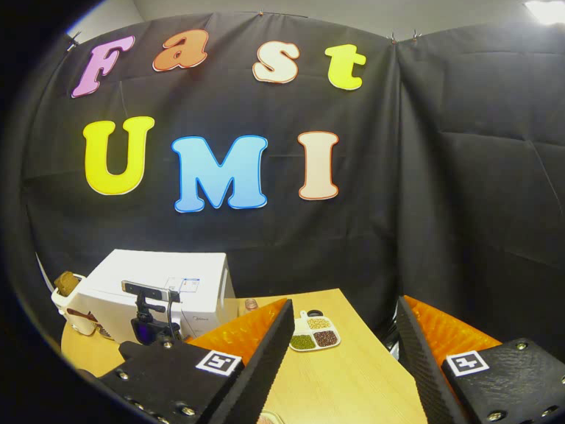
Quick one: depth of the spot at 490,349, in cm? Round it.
I'd estimate 5 cm.
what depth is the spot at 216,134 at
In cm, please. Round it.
It's 78 cm away.
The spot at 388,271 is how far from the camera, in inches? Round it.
The camera is 38 in from the spot at 388,271.
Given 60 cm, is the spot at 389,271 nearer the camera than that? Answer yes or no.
no
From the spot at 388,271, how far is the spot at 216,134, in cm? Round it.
Roughly 96 cm in a straight line.
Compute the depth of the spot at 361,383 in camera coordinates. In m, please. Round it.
Its depth is about 0.41 m.
